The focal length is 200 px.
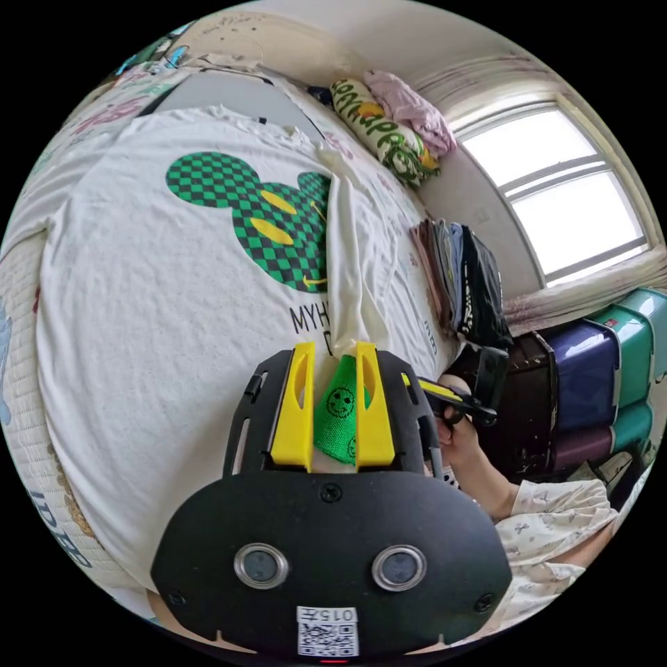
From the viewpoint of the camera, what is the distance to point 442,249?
29.82 inches

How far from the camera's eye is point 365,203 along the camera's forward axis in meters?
0.491

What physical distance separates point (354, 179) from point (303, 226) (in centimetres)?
33.4

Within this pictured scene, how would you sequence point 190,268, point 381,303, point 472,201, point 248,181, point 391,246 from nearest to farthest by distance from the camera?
point 190,268, point 248,181, point 381,303, point 391,246, point 472,201

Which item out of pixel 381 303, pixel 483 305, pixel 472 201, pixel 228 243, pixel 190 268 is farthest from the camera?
pixel 472 201

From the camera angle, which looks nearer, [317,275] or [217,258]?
[217,258]

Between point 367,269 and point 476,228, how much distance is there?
1.780 meters

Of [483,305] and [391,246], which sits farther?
[483,305]

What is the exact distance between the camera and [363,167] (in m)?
0.751

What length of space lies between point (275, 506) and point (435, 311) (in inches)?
32.70

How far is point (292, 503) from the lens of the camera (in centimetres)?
4.3

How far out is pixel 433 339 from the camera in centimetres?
64.1

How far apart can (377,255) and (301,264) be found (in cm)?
23.8

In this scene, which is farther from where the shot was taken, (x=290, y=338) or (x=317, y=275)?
(x=317, y=275)

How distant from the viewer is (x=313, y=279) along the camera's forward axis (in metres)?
0.307

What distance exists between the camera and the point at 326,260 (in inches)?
13.36

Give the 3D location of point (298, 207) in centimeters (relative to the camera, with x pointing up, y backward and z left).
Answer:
(25.8, -32.5, 7.1)

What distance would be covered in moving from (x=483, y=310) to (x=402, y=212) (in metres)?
0.636

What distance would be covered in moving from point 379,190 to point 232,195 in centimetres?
81.4

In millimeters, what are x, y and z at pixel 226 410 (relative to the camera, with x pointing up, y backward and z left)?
(-75, -182, 116)

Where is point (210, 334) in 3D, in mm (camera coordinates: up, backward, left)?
(7, -190, 136)

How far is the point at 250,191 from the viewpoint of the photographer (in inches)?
10.27

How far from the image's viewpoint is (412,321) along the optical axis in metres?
0.502
